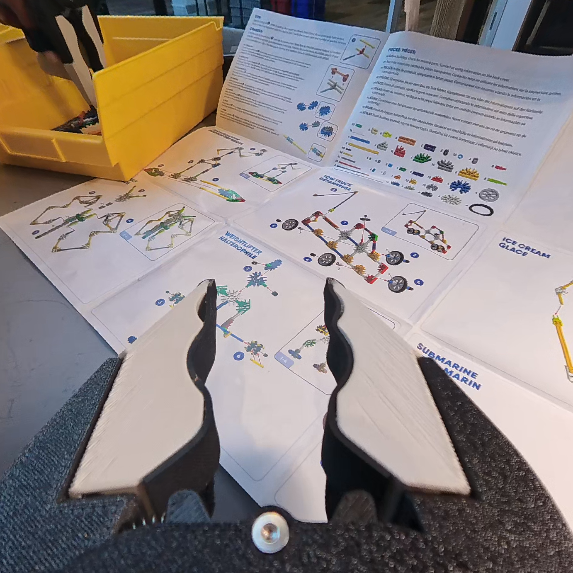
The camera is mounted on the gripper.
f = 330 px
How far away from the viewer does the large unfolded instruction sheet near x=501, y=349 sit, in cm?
approximately 20.7 cm
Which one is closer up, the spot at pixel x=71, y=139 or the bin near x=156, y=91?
the spot at pixel x=71, y=139
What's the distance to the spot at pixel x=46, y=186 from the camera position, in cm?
approximately 37.7 cm
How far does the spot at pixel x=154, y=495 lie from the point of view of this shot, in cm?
approximately 5.9 cm
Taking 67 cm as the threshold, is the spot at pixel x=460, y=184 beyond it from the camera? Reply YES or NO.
NO
